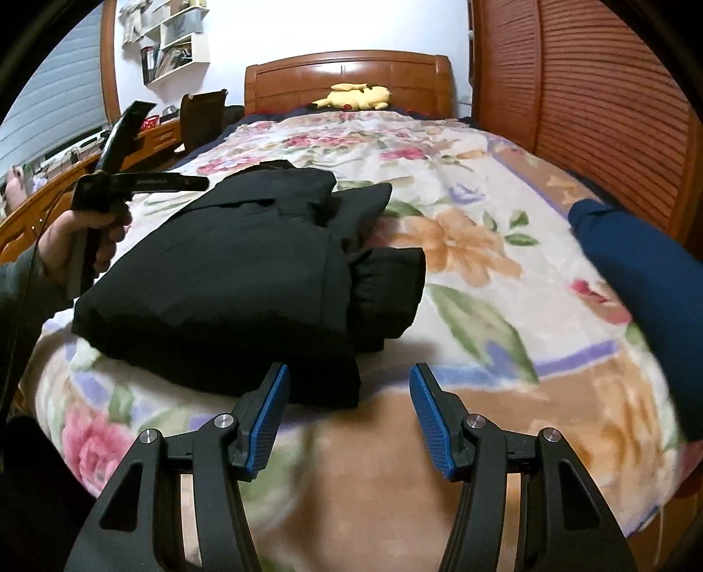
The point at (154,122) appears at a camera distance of 128.3 centimetres.
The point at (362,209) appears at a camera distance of 25.7 centimetres.
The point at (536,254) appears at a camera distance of 26.3 centimetres.
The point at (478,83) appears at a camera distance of 102.7 centimetres.
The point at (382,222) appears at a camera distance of 31.9 centimetres.
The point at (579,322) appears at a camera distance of 17.3 centimetres.
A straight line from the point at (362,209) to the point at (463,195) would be 23.3 centimetres long.
